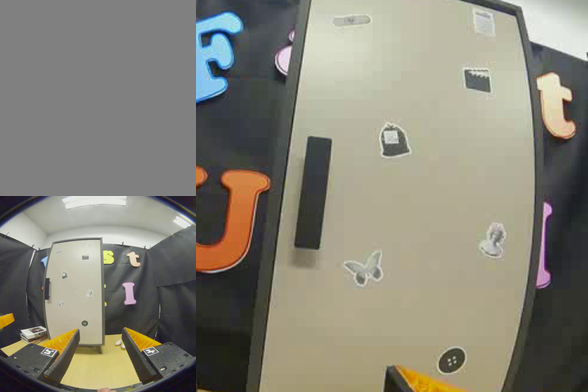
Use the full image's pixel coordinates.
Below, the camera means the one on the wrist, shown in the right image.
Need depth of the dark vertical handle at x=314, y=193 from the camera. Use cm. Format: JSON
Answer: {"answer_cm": 43.4}
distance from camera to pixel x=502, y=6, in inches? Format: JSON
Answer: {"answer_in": 22.3}
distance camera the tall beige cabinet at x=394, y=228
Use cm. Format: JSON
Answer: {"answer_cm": 46.3}
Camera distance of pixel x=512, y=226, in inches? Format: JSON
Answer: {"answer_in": 20.0}
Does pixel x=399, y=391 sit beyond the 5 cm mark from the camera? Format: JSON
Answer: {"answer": true}
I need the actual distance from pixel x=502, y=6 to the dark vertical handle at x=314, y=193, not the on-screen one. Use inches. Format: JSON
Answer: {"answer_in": 19.3}
